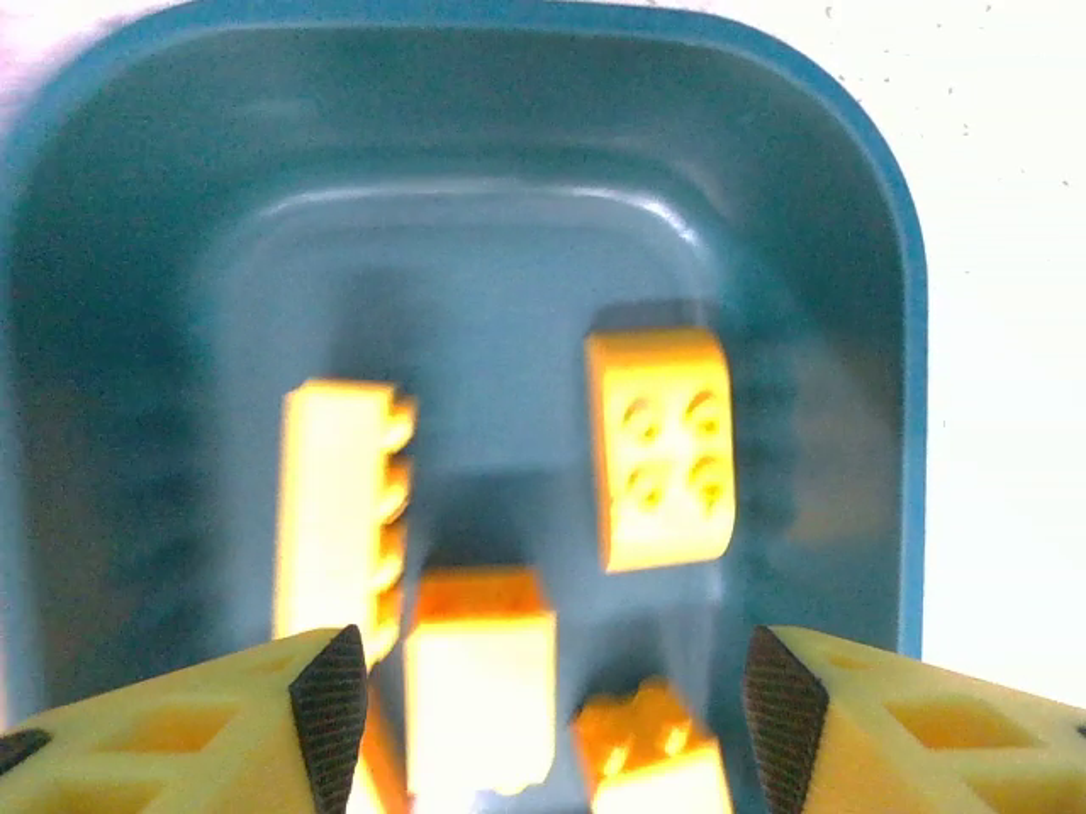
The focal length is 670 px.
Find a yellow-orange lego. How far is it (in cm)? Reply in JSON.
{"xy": [657, 382], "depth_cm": 16.5}
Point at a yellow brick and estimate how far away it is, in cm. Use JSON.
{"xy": [650, 762], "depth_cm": 16.2}
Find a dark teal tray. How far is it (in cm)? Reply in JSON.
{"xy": [262, 195], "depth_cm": 15.7}
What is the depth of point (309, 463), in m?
0.14
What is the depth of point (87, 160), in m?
0.11
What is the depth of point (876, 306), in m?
0.13
